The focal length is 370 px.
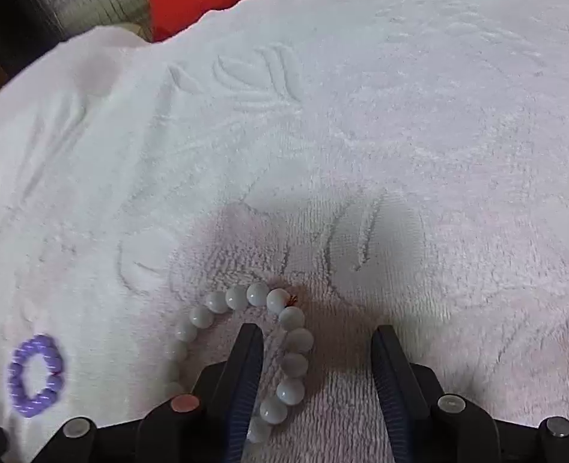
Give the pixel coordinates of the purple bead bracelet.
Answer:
[36,376]

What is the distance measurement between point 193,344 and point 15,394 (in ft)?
0.467

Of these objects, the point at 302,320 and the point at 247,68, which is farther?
the point at 247,68

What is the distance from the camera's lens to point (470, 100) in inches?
6.90

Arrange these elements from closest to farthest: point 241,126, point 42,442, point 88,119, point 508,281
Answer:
1. point 508,281
2. point 42,442
3. point 241,126
4. point 88,119

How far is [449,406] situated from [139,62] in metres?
0.522

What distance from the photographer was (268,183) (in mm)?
186

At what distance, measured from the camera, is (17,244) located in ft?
0.901

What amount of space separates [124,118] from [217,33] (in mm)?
148

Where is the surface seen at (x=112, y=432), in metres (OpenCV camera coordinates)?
(-0.042, 0.047, 0.071)

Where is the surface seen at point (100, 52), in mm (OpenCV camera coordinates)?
(-277, -263, 452)

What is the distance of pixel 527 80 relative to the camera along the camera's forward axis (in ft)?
0.558

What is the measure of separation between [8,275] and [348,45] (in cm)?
33.6

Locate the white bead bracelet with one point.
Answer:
[289, 355]

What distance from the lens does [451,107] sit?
0.177 metres

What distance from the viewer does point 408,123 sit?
17.9 cm

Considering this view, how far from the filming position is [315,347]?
132 millimetres

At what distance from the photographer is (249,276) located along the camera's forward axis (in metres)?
0.158

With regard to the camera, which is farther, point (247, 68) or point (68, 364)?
point (247, 68)
